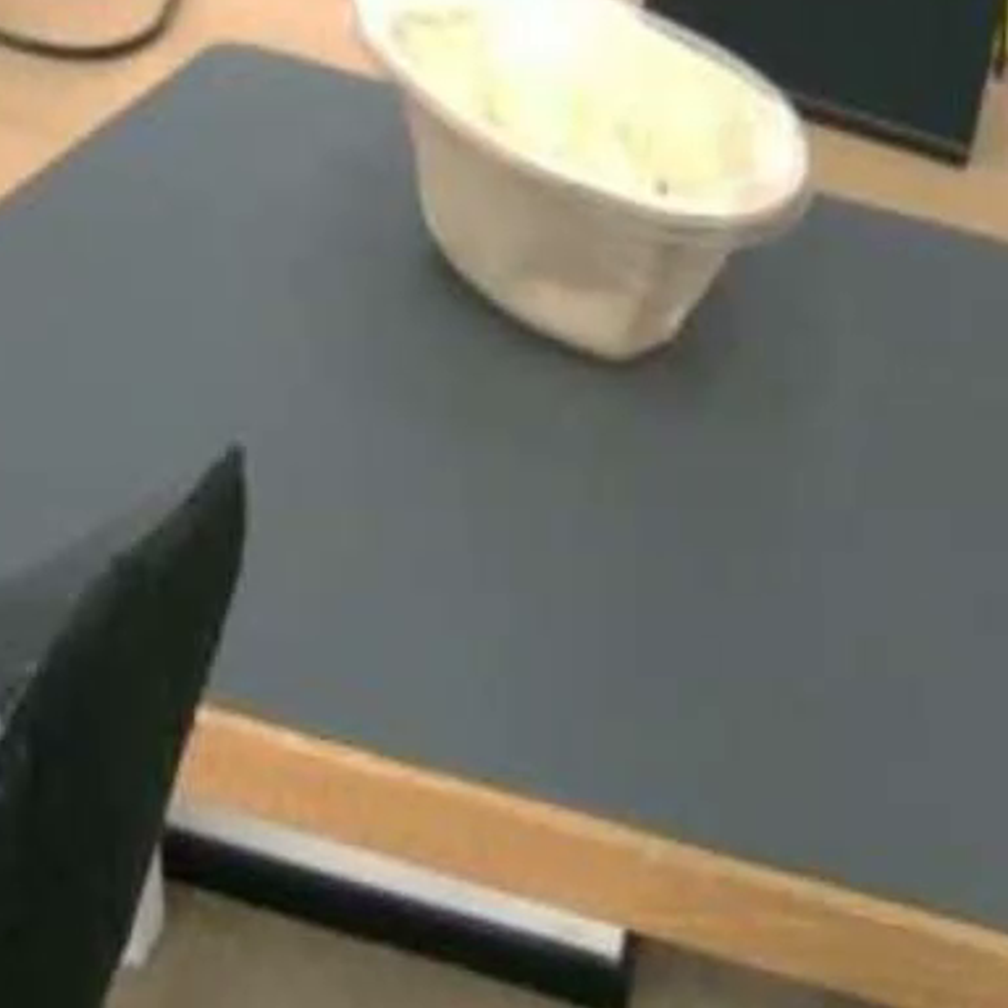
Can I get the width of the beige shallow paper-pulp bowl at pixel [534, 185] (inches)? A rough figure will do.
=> 5 in
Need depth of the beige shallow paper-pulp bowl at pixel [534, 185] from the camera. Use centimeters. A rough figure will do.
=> 44 cm
